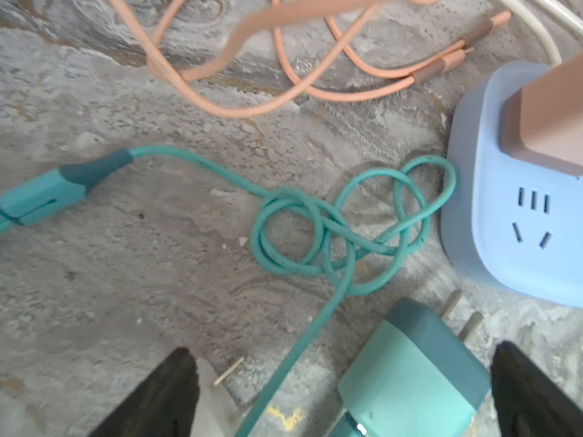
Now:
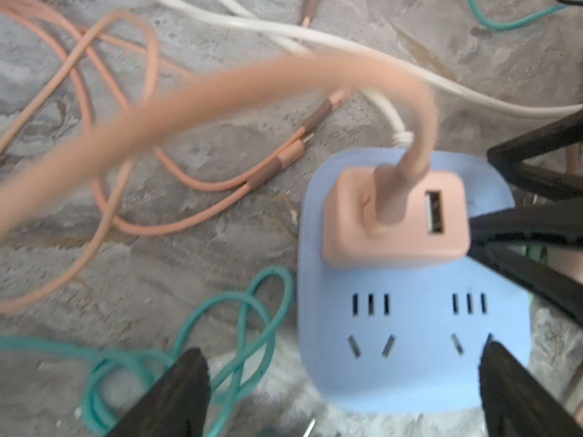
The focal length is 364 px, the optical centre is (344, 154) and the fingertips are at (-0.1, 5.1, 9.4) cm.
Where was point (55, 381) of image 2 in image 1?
[225, 208]
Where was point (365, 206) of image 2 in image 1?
out of view
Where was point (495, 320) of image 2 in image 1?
out of view
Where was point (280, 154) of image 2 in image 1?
[444, 57]
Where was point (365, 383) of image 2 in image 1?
[523, 266]
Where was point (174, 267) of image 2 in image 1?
[336, 135]
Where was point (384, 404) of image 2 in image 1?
[537, 289]
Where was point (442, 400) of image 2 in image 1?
out of view
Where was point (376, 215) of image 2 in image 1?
out of view
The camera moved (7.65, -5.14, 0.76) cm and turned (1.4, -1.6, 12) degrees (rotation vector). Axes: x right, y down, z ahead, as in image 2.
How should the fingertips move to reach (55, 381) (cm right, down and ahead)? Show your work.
Match in image 1: (225, 208)
Lens distortion: small
With the camera's turn undone = (225, 208) rotated by (-1.4, 1.6, -12) degrees = (250, 239)
Shift in x = 250 - 55 = 195 px
Pixels from centre = 250 - 344 = -94 px
Depth = (focal length · move right - pixels from centre · move ahead) / shift = (364 · 7.65 - (-94) · 0.76) / 195 = (2784.6 - (-71.44)) / 195 = 2856.04 / 195 = 14.6 cm
Right of the camera ≈ -11.6 cm
Down from the camera ≈ 8.5 cm
Offset = (right, down, depth) - fingertips = (-11.6, 8.5, 14.6) - (-0.1, 5.1, 9.4) = (-11.5, 3.4, 5.2) cm
If I closed now, would that point be between the fingertips? no
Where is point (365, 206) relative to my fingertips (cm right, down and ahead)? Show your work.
Match in image 1: out of view, so can't triangulate
Estimated depth ≈ 10.1 cm
Right of the camera = (x - centre x) · depth / focal length = (365 - 344) · 10.1 / 364 = 0.6 cm
Down from the camera = (y - centre y) · depth / focal length = (206 - 154) · 10.1 / 364 = 1.4 cm
Offset = (right, down, depth) - fingertips = (0.6, 1.4, 10.1) - (-0.1, 5.1, 9.4) = (0.7, -3.7, 0.7) cm
If I closed now, would that point be between the fingertips? no
